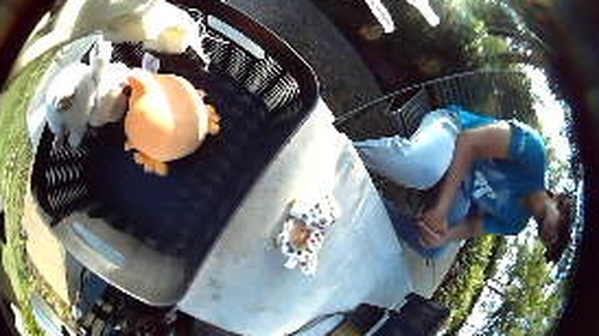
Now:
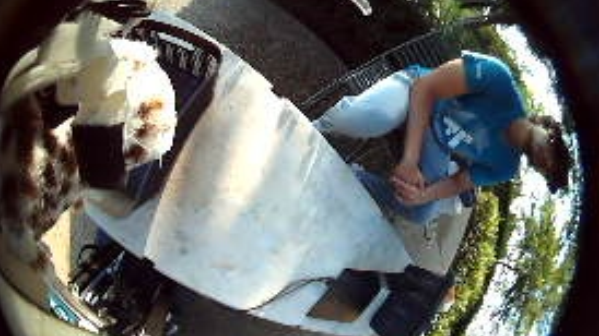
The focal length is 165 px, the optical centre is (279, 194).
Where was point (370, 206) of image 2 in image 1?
[395, 247]
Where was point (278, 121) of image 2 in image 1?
[337, 163]
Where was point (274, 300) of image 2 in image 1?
[295, 333]
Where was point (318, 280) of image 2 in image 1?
[336, 314]
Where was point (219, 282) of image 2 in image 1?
[248, 322]
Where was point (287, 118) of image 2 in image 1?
[345, 161]
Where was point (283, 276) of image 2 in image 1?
[309, 313]
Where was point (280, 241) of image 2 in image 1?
[315, 285]
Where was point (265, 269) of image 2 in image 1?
[295, 309]
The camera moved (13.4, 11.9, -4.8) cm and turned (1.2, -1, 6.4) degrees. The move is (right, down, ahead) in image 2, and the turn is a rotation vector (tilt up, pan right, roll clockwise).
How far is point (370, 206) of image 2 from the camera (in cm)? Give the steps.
In image 1: (395, 247)
Lens distortion: too large to triangulate
Estimated depth: about 57.6 cm
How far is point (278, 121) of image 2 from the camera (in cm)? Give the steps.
In image 1: (337, 163)
Lens distortion: small
Without the rotation = (337, 163) rotated by (-1.2, 1, -6.4) degrees = (336, 160)
Disparity in x = 336 - 278 = 58 px
Pixels from centre = 336 - 279 = 57 px
Depth = (focal length * move right - pixels from centre * move ahead) / disparity = (165 * 13.4 - 57 * (-4.8)) / 58 = (2211 - (-273.6)) / 58 = 2484.6 / 58 = 42.8 cm
